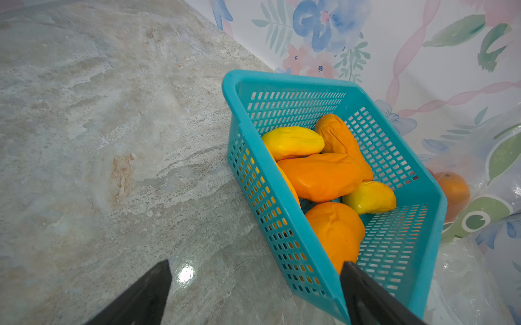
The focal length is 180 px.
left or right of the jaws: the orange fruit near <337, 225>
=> right
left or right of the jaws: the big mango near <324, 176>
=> right
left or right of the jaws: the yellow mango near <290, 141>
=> right
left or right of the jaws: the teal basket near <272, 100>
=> right
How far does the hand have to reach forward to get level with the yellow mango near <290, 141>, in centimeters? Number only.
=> 19.1
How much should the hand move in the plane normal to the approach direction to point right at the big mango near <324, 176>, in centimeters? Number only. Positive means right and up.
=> (9.6, -4.1)
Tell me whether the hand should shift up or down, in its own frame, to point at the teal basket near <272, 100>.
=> up
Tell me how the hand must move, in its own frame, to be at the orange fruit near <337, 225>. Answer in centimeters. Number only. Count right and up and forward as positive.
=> (9.3, -6.4, 9.6)
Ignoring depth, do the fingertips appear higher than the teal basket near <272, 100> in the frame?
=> no
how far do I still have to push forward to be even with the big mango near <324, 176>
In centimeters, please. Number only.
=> 16.0
